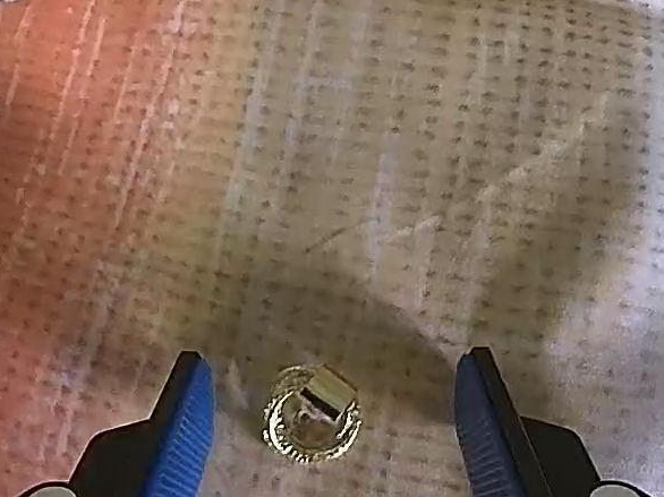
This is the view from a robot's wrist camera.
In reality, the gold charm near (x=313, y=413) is 0.017 m wide.
